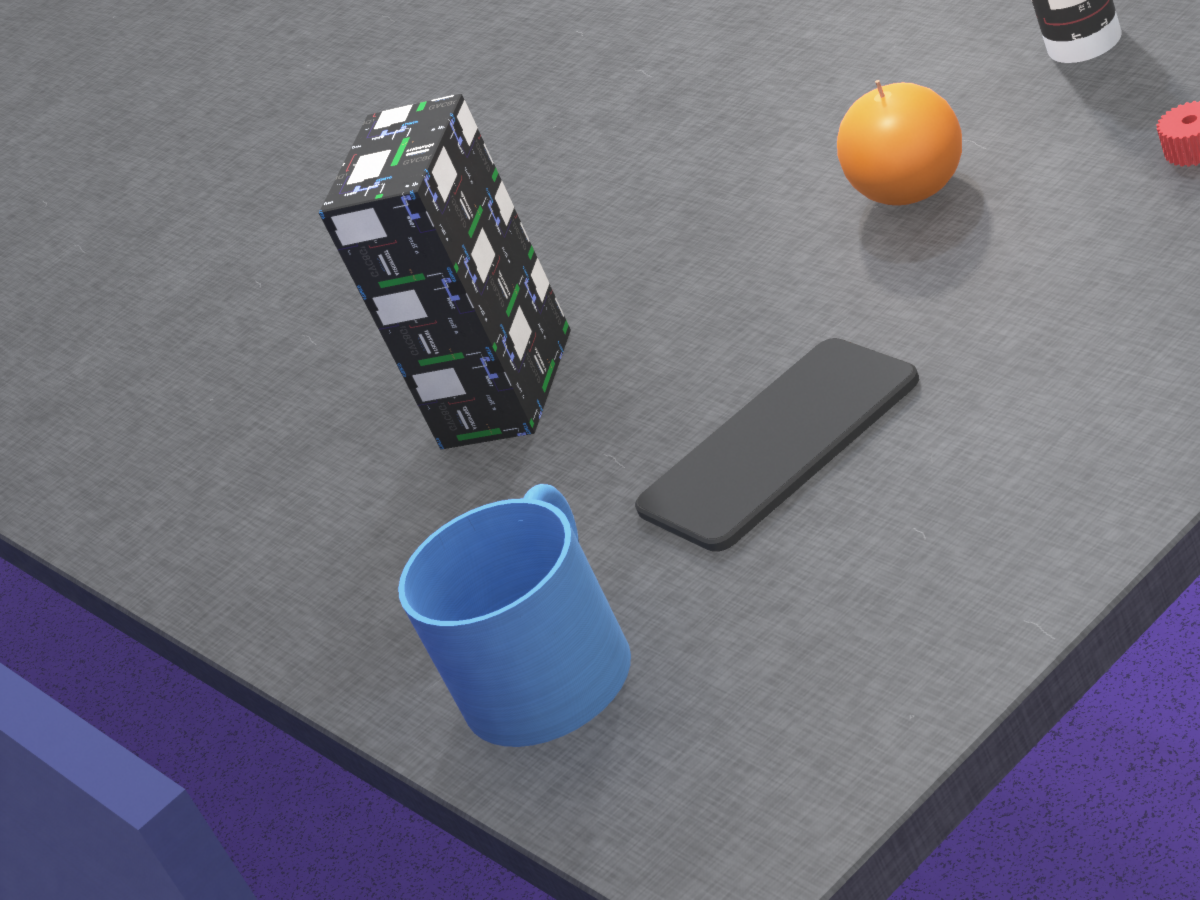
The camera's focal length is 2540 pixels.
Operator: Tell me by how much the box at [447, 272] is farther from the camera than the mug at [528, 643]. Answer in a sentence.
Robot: I'd say 0.18 m.
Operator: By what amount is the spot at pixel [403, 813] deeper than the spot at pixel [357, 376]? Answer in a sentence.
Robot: It's 0.69 m farther away.
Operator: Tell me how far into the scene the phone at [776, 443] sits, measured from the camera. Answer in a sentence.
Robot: It's about 1.31 m away.
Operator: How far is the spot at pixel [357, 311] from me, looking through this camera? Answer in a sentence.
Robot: The camera is 1.59 m from the spot at pixel [357, 311].
